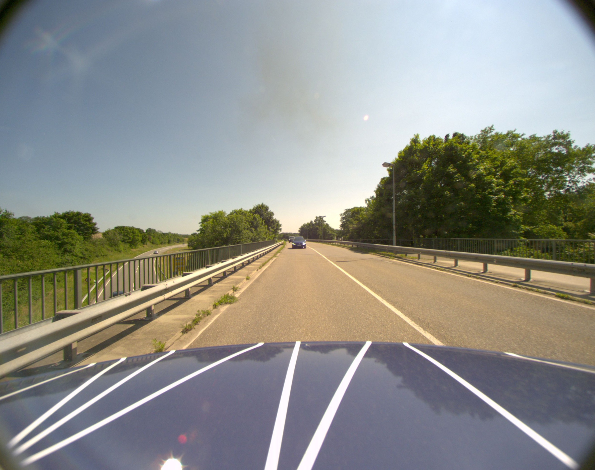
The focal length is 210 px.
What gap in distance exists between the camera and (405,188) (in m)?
21.0

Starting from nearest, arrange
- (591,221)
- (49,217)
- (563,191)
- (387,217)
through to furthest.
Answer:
(387,217), (563,191), (591,221), (49,217)

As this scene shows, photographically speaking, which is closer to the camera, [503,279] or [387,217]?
[503,279]

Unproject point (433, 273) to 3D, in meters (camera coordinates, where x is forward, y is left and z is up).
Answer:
(8.28, -5.36, -1.44)

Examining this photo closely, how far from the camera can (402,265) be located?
10456 mm

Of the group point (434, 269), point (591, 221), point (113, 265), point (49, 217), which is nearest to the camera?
point (434, 269)

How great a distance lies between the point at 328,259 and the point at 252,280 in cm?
712

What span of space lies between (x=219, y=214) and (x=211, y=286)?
88.3 feet

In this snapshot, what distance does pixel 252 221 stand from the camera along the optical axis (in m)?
32.8

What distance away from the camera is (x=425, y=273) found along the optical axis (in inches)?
334

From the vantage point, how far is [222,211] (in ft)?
112

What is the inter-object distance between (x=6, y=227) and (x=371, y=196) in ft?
157

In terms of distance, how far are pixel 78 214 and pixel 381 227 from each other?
66446mm

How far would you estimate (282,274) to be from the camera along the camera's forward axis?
362 inches

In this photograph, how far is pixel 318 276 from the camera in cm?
851

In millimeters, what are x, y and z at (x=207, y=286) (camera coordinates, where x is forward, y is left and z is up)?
(6325, 2771, -1490)

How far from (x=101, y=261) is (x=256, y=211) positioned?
51.3m

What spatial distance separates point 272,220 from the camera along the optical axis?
42808 millimetres

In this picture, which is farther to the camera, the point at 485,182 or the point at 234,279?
the point at 485,182

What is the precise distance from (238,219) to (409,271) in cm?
2448

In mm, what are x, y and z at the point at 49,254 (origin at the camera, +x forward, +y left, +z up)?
(27141, 32336, -2215)

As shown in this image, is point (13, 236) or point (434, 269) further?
point (13, 236)

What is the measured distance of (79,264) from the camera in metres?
43.0
